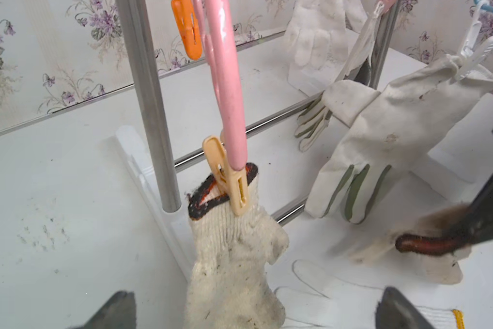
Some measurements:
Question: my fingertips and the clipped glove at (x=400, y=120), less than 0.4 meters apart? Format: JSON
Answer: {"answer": true}

